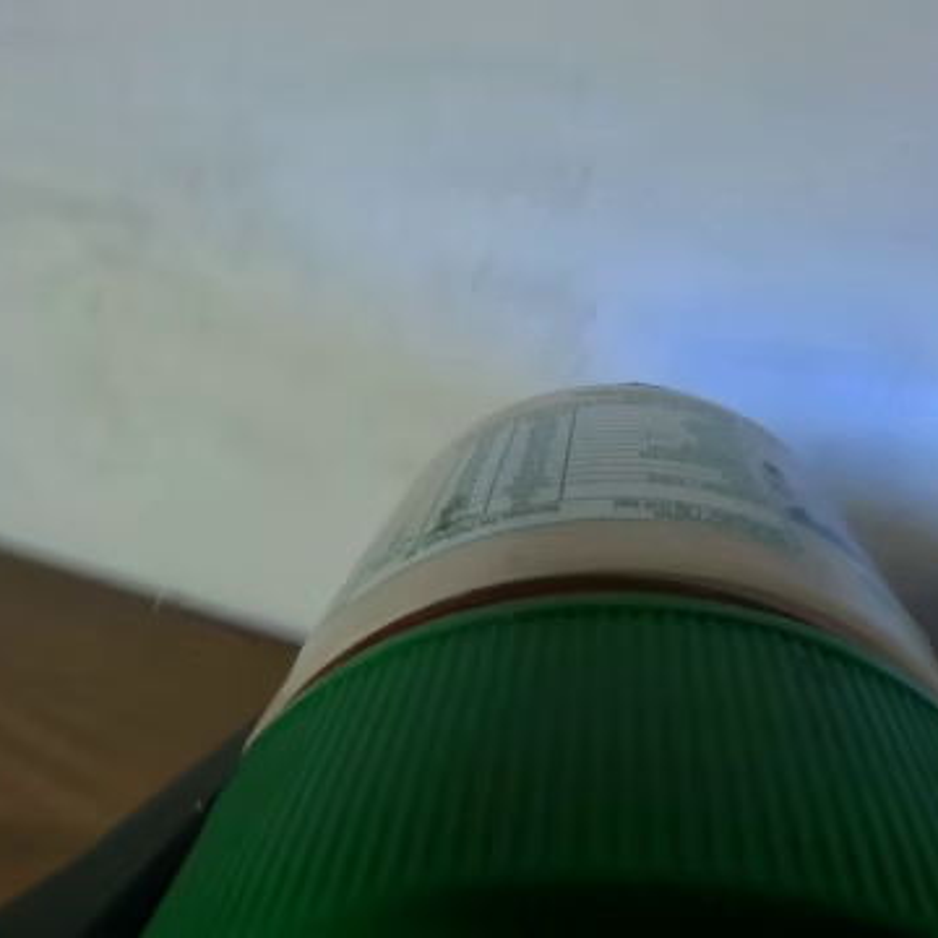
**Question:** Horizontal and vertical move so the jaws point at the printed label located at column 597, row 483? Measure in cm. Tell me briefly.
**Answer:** It needs 0.1 cm to the right and 3.3 cm up.

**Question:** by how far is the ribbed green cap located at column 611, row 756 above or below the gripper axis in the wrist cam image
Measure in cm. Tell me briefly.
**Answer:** Approximately 3.0 cm up.

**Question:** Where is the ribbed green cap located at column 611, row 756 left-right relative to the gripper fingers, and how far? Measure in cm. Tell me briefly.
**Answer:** Something like 0.2 cm to the right.

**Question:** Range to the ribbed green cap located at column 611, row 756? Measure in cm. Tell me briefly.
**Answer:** It's roughly 5.6 cm from the lens.

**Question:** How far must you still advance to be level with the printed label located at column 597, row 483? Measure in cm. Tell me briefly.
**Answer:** 0.6 cm along the approach axis.

